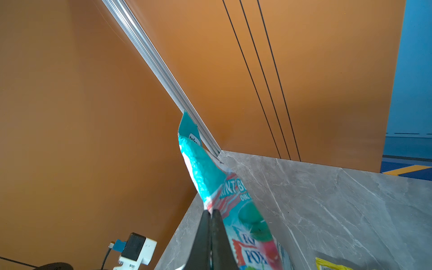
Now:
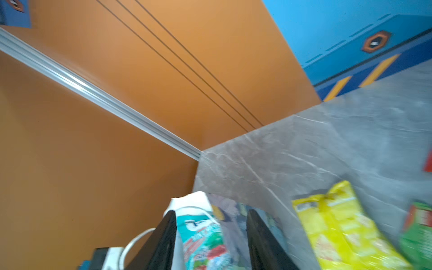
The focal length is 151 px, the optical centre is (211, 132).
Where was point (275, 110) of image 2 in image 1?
[324, 155]
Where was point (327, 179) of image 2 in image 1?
[363, 256]
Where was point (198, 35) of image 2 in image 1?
[297, 54]
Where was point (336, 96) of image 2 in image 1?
[400, 175]
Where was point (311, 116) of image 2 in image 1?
[361, 181]
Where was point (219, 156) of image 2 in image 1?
[240, 166]
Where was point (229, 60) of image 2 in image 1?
[312, 92]
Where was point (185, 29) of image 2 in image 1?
[287, 42]
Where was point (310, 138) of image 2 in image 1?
[353, 203]
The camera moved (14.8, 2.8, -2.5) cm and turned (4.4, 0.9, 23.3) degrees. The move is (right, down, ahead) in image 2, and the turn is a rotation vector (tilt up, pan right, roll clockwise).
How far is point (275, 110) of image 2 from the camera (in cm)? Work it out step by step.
Same point in image 1: (324, 155)
Lens distortion: small
Corrected for the turn = (324, 155) rotated by (-4.4, -0.9, -23.3) degrees = (323, 120)
Parallax in x = 323 - 275 = 48 px
Pixels from centre = 323 - 211 = 112 px
Depth = (focal length * move right - pixels from centre * move ahead) / parallax = (151 * 14.8 - 112 * (-2.5)) / 48 = (2234.8 - (-280)) / 48 = 2514.8 / 48 = 52.4 cm
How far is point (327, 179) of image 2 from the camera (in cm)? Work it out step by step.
Same point in image 1: (363, 256)
Lens distortion: small, but non-square pixels can throw off triangulation
Estimated depth ~ 36.9 cm
